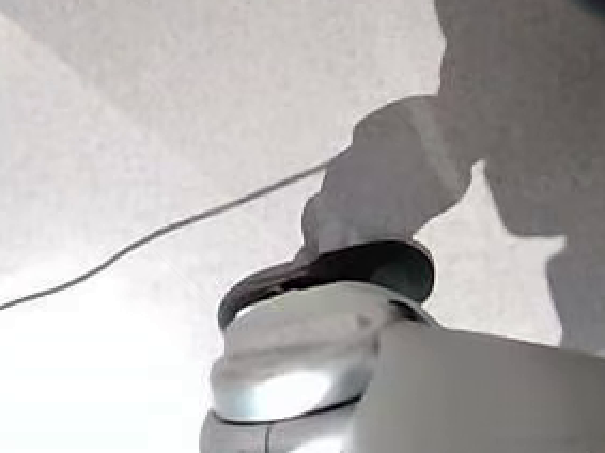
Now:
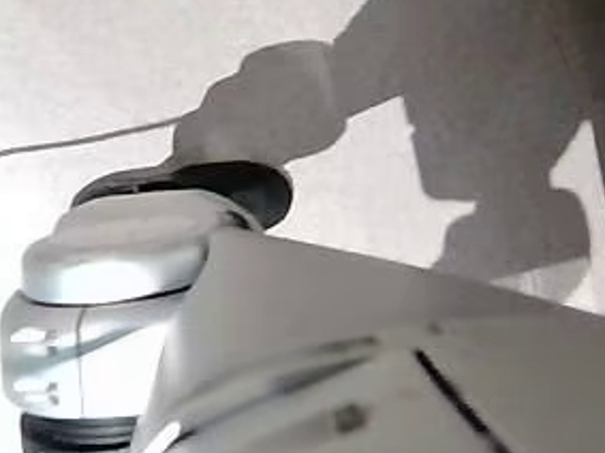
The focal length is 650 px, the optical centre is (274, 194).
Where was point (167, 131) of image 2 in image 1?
[293, 218]
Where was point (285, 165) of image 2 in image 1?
[414, 236]
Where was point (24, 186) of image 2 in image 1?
[171, 300]
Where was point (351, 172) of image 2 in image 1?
[487, 231]
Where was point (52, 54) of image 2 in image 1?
[178, 169]
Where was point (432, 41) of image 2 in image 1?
[547, 83]
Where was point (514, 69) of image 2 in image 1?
out of view
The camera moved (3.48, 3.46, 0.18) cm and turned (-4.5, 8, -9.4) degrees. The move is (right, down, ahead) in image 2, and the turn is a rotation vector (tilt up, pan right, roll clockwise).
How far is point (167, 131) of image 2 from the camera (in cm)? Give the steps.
In image 1: (293, 218)
Lens distortion: small
Without the rotation = (293, 218) rotated by (4.5, -8, 9.4) degrees = (202, 162)
Disparity in x = 202 - 167 = 35 px
Pixels from centre = 202 - 274 = -72 px
Depth = (focal length × move right - pixels from centre × move ahead) / disparity = (650 × 3.48 - (-72) × 0.18) / 35 = (2262 - (-12.96)) / 35 = 2274.96 / 35 = 65.0 cm
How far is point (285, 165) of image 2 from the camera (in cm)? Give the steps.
In image 1: (414, 236)
Lens distortion: small
Without the rotation = (414, 236) rotated by (4.5, -8, 9.4) degrees = (317, 199)
Disparity in y = 199 - 165 = 34 px
Pixels from centre = 199 - 194 = 5 px
Depth = (focal length × move down - pixels from centre × move ahead) / disparity = (650 × 3.46 - 5 × 0.18) / 34 = (2249 - 0.9) / 34 = 2248.1 / 34 = 66.1 cm
